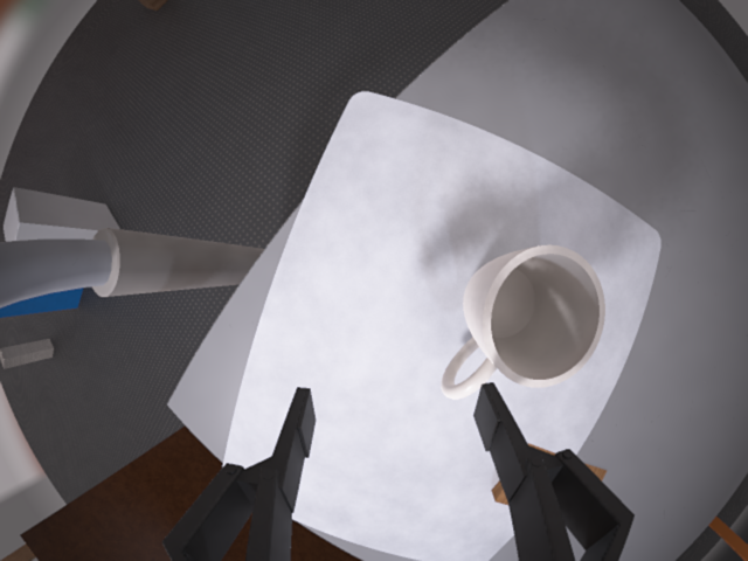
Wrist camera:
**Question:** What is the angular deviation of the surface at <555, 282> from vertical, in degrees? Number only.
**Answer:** 4

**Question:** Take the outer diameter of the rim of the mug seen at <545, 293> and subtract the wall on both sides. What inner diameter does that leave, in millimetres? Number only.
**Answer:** 74

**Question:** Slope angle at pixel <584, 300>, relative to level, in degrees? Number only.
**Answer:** 89

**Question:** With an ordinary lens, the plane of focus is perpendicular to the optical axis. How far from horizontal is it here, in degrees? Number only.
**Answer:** 7

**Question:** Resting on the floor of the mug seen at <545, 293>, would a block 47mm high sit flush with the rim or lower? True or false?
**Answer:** True.

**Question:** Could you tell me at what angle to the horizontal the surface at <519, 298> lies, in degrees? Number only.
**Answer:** 0

